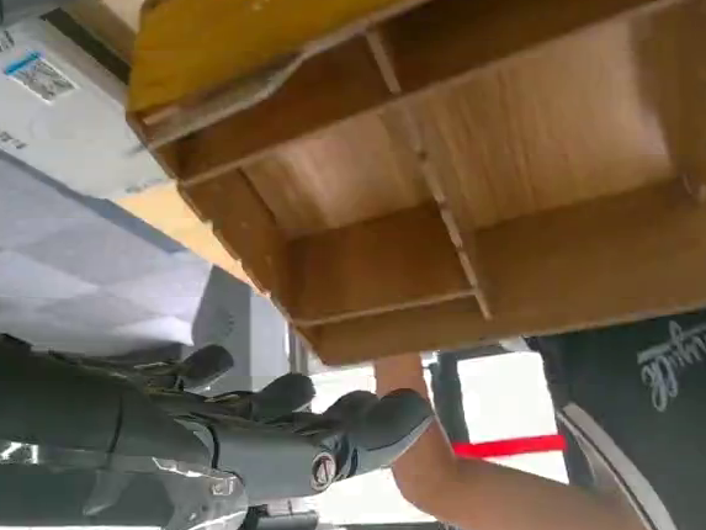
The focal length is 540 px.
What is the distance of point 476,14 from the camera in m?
0.190

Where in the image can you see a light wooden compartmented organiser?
(460,197)

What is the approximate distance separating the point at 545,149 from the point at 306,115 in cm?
11.9

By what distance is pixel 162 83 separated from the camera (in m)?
0.201

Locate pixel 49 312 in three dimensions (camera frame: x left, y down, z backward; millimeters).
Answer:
(1552, 244, -2566)

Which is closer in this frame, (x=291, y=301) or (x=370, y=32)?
(x=370, y=32)

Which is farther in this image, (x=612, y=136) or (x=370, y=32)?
(x=612, y=136)

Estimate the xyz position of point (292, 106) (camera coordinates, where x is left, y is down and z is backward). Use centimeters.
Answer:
(2.5, -6.3, -21.1)

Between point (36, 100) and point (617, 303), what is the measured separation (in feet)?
0.941

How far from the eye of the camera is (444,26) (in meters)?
0.194

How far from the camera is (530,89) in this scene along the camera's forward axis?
23.6cm

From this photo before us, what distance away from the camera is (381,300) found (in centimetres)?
27.3

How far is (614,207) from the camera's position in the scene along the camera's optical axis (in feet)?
0.891

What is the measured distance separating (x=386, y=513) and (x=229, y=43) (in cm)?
367.6

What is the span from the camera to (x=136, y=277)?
7.480 ft

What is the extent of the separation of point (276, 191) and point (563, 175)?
14.3 cm

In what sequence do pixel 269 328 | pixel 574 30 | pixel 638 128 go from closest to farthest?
pixel 574 30 < pixel 638 128 < pixel 269 328

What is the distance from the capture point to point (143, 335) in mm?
3013
